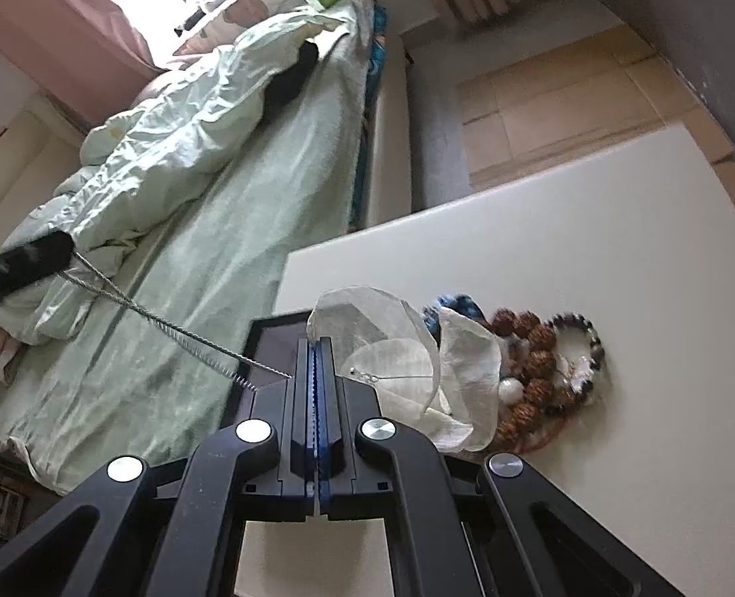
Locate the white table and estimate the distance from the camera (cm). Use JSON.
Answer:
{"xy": [609, 247], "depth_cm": 26.3}

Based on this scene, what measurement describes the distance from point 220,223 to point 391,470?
24.46 inches

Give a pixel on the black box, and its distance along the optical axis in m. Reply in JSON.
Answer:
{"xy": [282, 337], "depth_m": 0.342}

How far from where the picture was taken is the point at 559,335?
25.8cm

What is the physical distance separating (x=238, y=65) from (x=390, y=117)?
40.1 centimetres

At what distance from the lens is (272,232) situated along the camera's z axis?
20.65 inches

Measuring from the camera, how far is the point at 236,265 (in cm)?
51.7

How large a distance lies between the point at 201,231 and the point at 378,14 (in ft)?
3.672

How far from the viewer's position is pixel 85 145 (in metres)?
1.343

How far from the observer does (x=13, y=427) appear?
75.1 cm

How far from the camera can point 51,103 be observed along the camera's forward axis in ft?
5.758

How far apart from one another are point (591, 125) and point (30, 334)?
1.671 m

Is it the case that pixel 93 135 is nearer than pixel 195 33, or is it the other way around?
pixel 93 135

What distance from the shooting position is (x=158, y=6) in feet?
5.887

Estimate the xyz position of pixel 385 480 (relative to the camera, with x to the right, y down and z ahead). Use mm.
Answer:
(4, 36, 76)

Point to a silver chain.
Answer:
(168, 330)

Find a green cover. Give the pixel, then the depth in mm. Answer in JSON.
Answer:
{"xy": [241, 220], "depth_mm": 590}

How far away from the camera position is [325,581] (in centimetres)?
24.1

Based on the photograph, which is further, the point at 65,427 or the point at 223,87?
the point at 223,87

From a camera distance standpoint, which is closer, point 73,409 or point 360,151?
point 73,409

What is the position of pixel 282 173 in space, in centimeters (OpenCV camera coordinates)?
(-13.0, -19.3, 60.3)

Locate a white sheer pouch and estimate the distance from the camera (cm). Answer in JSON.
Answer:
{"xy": [395, 360], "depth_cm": 15.5}
